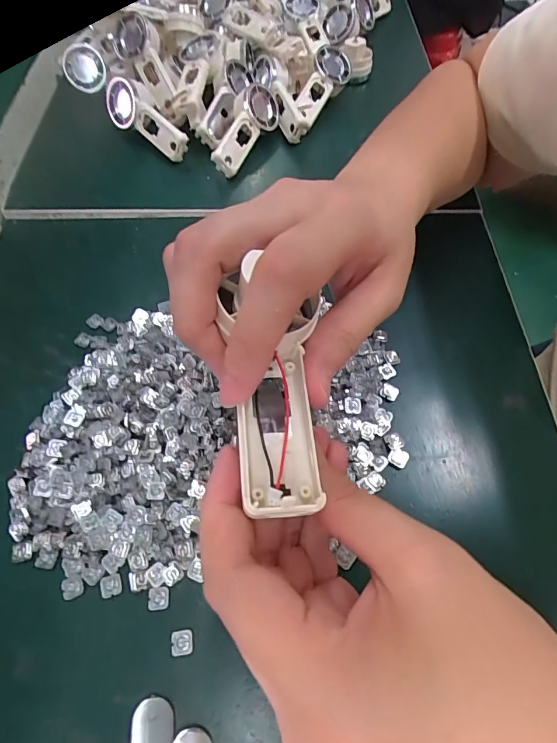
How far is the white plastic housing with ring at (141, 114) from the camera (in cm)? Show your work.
Edge pixels: (107, 85), (181, 161)
Actual size ≈ 10.0 cm
Apparent size = √((181 - 107)² + (161 - 85)²) = 106 px
Focal length ≈ 430 px
Depth = focal length · actual size / apparent size = 430 · 10.0 / 106 = 40.6 cm
